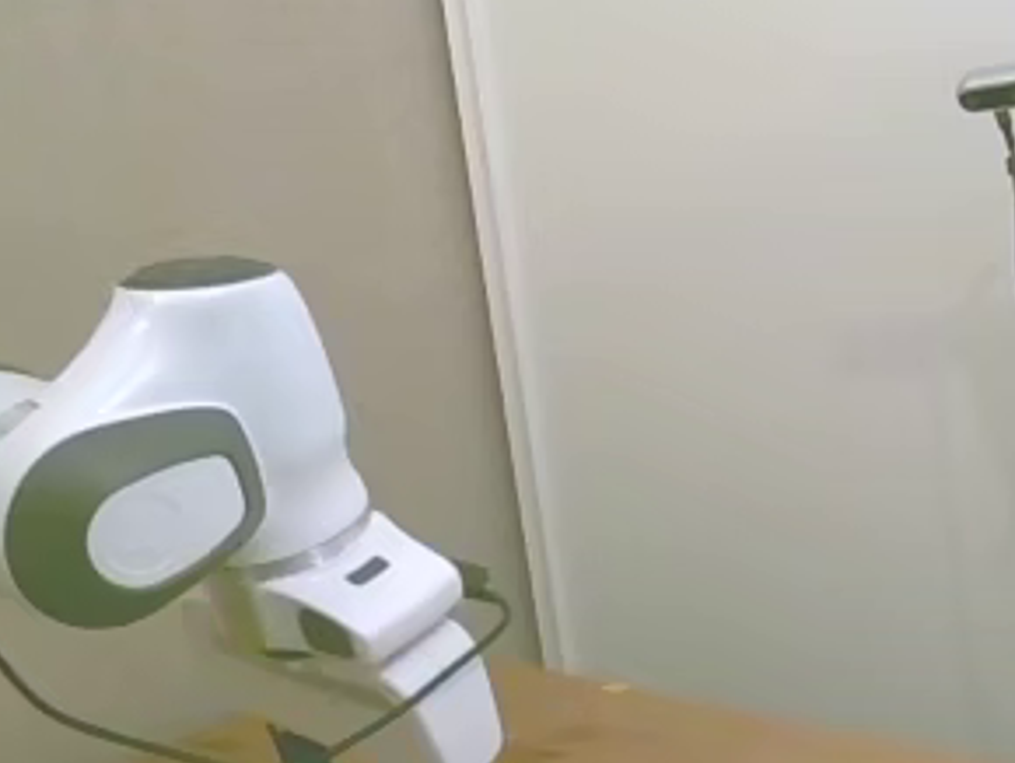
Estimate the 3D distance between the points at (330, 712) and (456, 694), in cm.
8.7
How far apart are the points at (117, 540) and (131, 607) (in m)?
0.03
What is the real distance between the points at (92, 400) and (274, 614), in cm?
13.4
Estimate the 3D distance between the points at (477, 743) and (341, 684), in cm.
7.8
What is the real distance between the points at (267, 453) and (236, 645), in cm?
16.2
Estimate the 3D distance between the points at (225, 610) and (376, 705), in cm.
8.4
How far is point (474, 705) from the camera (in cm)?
64.6
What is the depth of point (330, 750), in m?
0.76
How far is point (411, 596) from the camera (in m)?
0.63
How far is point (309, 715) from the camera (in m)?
0.70
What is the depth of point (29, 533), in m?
0.53
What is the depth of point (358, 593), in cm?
62.5
